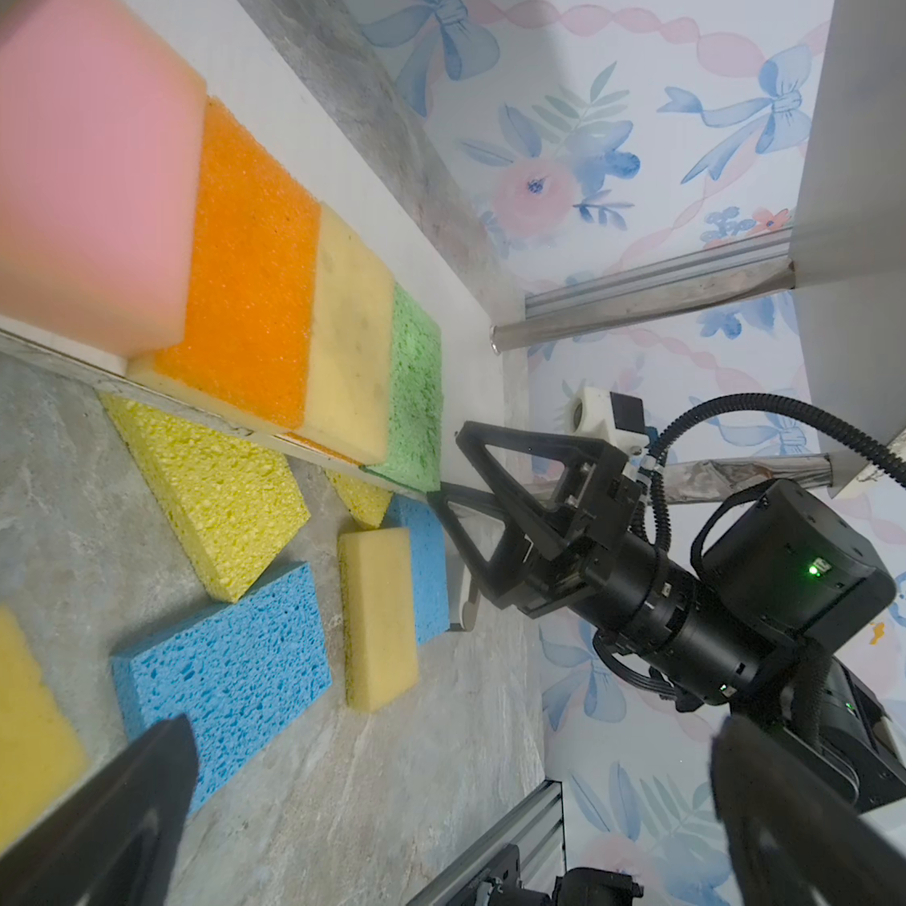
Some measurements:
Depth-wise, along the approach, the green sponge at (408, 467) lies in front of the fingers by 22.0cm.
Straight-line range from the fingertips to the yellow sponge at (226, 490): 22.6cm.
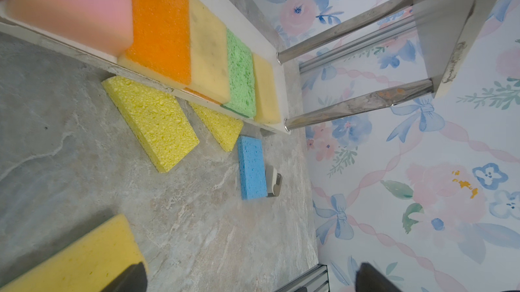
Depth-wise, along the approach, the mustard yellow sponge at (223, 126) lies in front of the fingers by 30.8cm.
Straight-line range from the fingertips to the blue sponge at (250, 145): 37.2cm.
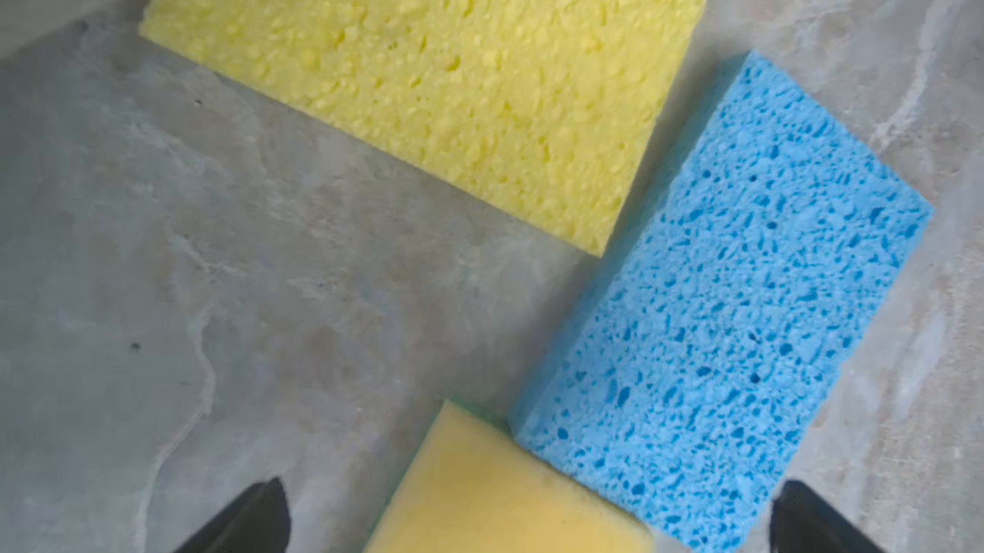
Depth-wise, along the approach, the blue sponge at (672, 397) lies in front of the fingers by 4.6cm.
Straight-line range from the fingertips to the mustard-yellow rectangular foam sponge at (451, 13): 10.3cm.
